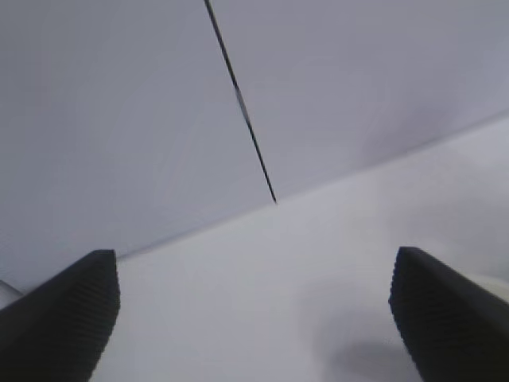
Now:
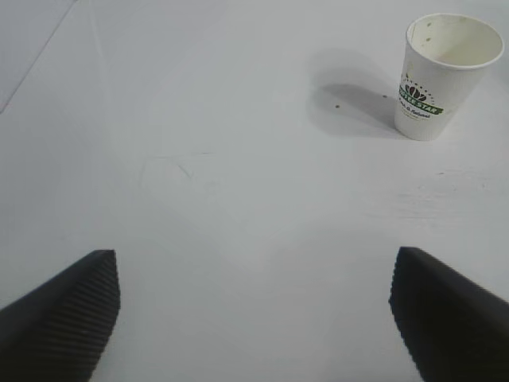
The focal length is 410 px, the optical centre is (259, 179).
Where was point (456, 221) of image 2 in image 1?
out of view
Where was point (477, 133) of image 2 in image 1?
out of view
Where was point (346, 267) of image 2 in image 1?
out of view
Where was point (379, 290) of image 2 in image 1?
out of view
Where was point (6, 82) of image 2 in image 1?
out of view
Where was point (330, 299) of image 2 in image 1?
out of view
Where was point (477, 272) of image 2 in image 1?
out of view
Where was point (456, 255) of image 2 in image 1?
out of view
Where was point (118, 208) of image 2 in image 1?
out of view
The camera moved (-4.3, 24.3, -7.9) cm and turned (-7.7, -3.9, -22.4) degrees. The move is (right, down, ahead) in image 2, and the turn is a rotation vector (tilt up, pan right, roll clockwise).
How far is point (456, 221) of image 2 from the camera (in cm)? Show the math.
Same point in image 1: out of view, so can't triangulate
Depth by eye: about 40.2 cm
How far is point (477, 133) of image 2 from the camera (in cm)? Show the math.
Same point in image 1: out of view, so can't triangulate
Depth by eye: about 46.8 cm
